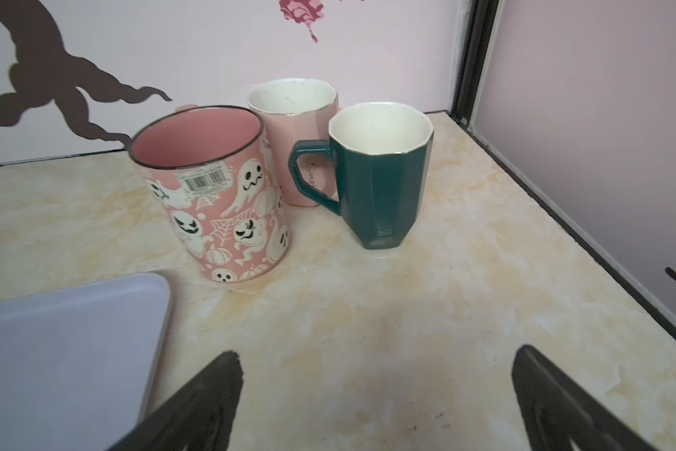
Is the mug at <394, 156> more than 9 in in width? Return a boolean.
False

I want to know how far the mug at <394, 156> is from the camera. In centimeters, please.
It's about 21.0 cm away.

